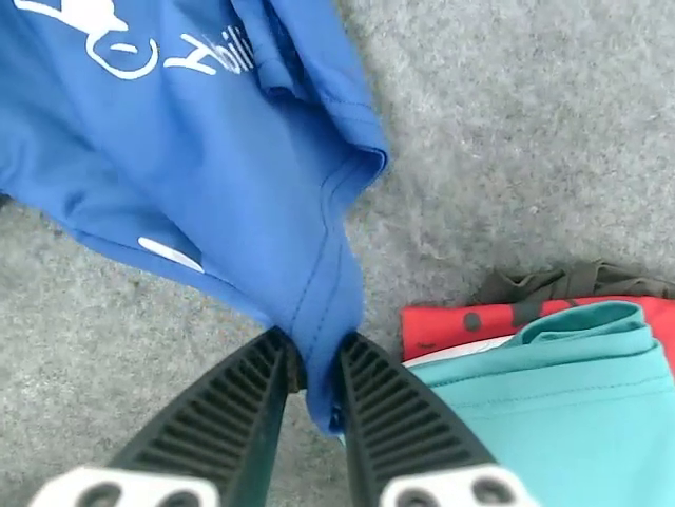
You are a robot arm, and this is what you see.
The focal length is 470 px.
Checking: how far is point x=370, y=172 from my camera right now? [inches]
About 8.1 in.

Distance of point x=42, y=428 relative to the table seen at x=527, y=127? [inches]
About 11.3 in.

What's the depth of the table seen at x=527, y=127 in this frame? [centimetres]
About 25.2 cm.

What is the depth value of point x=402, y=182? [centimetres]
About 24.5 cm.

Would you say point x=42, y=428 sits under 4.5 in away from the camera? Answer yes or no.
No.

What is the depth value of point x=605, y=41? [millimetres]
About 255 mm.

